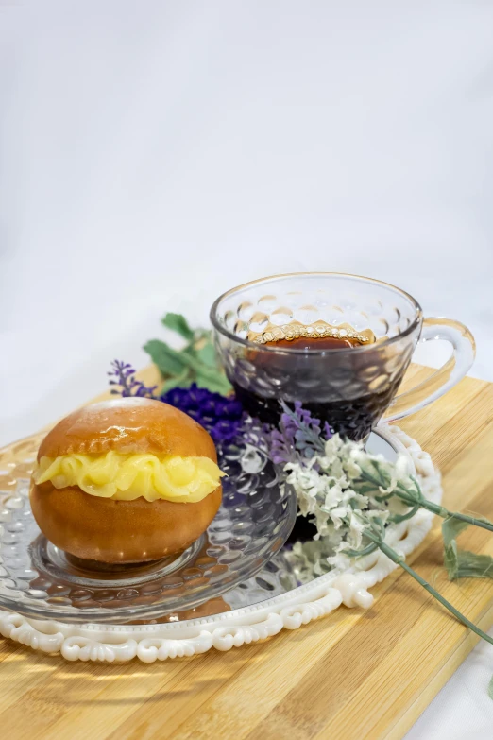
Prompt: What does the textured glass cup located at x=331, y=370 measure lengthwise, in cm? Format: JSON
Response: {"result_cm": 11.1}

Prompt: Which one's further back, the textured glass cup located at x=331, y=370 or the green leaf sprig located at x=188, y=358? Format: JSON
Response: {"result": "green leaf sprig"}

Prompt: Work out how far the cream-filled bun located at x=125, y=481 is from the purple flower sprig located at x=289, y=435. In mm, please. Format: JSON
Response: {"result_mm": 74}

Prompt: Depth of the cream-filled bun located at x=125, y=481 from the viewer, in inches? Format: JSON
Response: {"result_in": 19.8}

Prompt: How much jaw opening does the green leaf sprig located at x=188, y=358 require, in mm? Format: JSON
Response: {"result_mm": 42}

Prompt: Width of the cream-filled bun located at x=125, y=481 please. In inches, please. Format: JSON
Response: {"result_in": 2.9}

